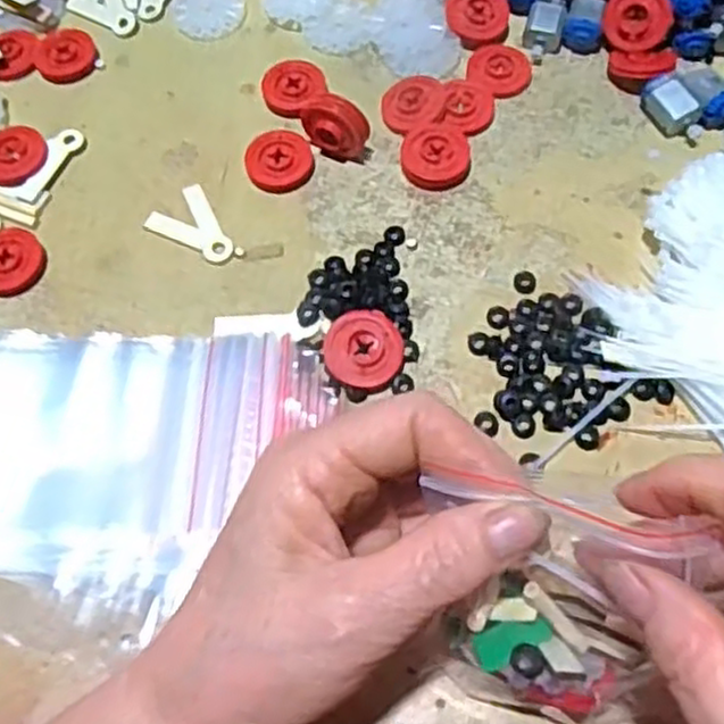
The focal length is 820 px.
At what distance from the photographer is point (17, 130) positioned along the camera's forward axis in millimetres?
385

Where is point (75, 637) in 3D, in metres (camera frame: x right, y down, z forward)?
(-0.106, 0.100, 0.311)

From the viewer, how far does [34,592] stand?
31.9cm

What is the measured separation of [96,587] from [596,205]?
27.0cm

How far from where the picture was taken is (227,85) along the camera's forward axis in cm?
41.0

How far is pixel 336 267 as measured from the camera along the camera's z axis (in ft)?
1.194

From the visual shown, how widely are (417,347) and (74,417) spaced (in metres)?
0.147

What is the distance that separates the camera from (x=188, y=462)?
328mm

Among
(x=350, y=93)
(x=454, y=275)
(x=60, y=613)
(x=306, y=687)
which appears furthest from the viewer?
(x=350, y=93)

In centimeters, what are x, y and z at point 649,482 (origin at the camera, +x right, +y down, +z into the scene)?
(7.2, 2.9, 21.1)

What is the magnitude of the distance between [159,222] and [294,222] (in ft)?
0.209

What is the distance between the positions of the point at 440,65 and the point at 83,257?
0.665 ft

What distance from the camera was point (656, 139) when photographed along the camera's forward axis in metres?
0.388

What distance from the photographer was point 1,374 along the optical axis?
0.341 metres

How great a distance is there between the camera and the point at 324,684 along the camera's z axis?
0.221 meters

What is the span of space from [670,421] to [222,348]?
0.607 ft

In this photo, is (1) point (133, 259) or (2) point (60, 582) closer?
(2) point (60, 582)

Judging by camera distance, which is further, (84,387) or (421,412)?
(84,387)

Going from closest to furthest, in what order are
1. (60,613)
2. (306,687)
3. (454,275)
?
1. (306,687)
2. (60,613)
3. (454,275)

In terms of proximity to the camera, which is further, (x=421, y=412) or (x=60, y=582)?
(x=60, y=582)

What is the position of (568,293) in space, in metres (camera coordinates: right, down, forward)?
(0.090, -0.031, 0.357)

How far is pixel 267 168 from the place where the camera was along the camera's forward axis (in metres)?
0.384
